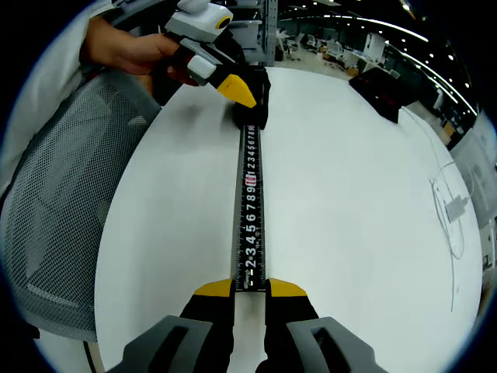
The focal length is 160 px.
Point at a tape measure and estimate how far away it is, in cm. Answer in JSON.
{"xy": [251, 246], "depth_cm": 12.8}
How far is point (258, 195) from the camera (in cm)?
16.2
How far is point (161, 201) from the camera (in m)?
0.167
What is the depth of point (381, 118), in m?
0.285
